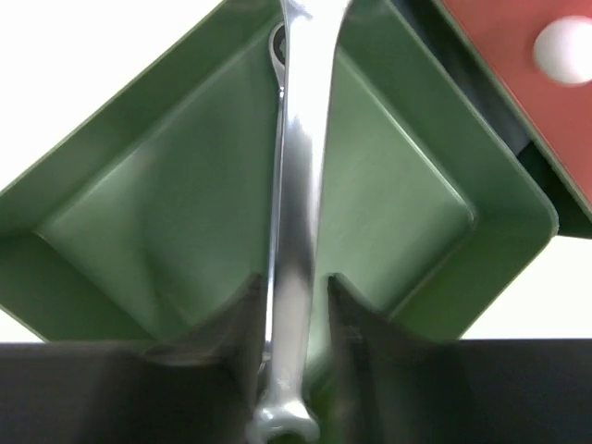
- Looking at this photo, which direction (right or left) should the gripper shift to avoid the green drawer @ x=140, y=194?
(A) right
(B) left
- (A) right
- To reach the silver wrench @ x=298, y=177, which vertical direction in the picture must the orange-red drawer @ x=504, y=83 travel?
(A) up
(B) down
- (B) down
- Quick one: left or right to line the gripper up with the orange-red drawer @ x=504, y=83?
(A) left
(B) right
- (B) right
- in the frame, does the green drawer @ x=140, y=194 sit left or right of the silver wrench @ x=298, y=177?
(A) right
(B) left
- (B) left
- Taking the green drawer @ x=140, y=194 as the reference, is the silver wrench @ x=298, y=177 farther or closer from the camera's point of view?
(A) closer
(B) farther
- (A) closer
